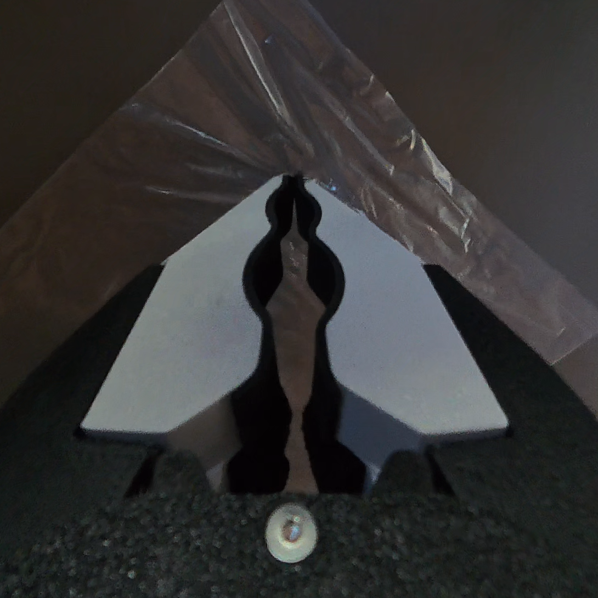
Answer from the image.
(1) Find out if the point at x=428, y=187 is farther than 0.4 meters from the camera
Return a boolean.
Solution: False
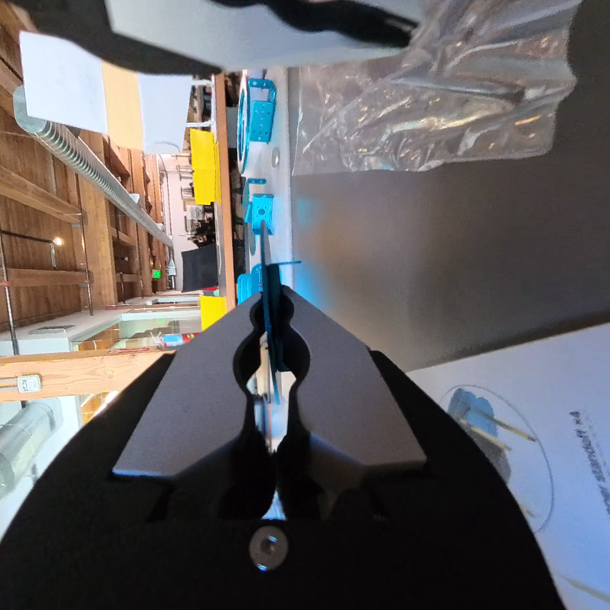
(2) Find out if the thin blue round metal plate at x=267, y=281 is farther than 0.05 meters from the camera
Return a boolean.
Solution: True
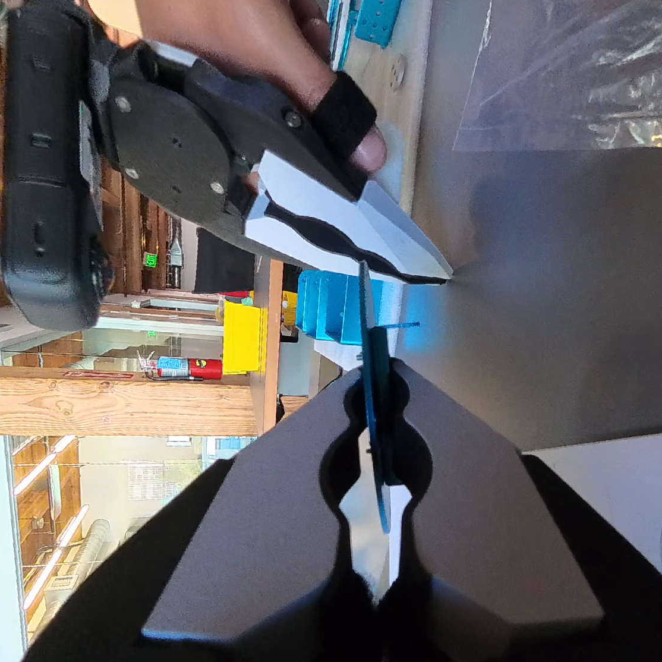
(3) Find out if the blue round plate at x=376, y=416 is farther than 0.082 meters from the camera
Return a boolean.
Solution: True
